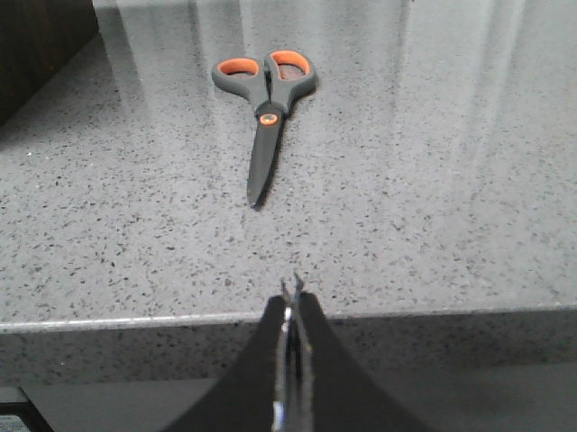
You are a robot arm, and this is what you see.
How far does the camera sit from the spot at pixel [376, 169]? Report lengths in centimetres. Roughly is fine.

around 24 cm

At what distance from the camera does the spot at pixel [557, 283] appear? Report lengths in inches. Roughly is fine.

around 7 in

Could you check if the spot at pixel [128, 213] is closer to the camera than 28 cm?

yes

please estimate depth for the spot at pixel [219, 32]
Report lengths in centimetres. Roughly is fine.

around 45 cm

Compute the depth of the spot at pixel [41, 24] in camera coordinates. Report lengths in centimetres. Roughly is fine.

around 34 cm

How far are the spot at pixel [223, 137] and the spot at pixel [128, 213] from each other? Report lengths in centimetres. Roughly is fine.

around 8 cm

